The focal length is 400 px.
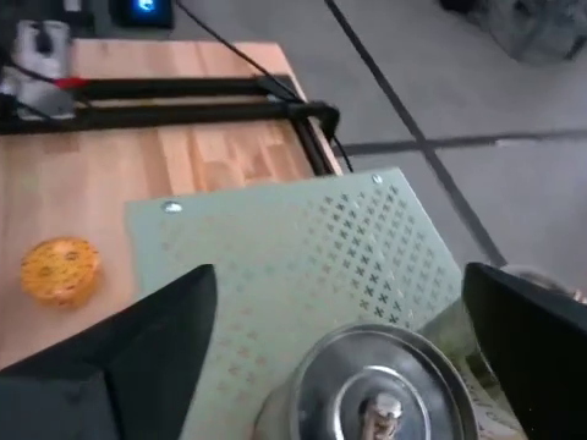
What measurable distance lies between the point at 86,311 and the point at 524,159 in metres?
2.305

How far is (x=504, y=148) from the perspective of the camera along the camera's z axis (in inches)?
83.47

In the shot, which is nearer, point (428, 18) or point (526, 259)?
point (526, 259)

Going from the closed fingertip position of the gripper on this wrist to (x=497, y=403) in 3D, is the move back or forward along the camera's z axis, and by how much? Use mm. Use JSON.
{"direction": "forward", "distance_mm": 66}

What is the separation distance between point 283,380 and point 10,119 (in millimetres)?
438

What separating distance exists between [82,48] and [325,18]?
2.226 metres

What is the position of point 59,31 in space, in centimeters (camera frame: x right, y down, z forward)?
(-31.6, -25.6, 54.7)

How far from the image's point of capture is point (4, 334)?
0.352m

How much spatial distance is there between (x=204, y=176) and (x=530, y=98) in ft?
8.872

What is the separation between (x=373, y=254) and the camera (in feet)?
0.975

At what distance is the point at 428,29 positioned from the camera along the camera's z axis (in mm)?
2712

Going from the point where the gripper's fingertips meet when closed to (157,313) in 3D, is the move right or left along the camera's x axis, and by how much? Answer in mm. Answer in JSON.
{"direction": "left", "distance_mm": 42}

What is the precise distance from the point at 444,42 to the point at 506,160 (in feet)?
3.557

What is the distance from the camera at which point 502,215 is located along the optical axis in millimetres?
1818

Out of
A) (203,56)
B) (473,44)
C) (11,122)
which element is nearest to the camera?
(11,122)

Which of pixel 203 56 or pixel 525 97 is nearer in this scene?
pixel 203 56

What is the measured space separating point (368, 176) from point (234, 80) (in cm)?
32.8

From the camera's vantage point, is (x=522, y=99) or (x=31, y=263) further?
(x=522, y=99)

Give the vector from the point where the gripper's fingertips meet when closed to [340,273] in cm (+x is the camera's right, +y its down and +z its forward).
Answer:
(1.8, 2.0, 17.4)

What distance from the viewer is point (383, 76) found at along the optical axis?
2.252m

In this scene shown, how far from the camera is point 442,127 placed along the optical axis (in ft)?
6.881

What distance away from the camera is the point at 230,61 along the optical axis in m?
0.633

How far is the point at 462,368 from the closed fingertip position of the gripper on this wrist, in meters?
0.113

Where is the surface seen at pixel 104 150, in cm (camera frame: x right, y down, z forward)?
(-22.6, -8.3, 48.5)

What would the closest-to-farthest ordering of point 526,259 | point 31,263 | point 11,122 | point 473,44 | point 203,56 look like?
point 31,263 → point 11,122 → point 203,56 → point 526,259 → point 473,44

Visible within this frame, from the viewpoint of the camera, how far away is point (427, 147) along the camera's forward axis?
6.474 ft

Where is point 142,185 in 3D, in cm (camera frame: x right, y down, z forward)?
(-17.5, -4.1, 46.9)
